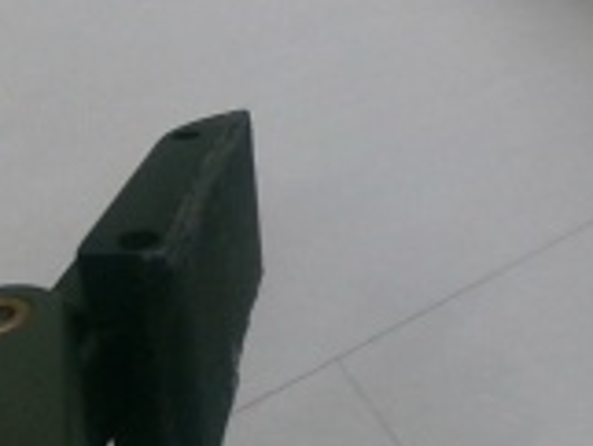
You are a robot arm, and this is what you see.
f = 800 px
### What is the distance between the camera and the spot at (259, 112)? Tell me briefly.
Approximately 0.25 metres.

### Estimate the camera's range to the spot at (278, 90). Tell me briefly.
0.26 metres, roughly.

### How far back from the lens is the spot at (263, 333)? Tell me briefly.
0.20 metres from the camera.

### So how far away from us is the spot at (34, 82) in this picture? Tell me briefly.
0.25 metres.

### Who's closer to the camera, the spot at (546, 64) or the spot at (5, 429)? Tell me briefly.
Going with the spot at (5, 429).

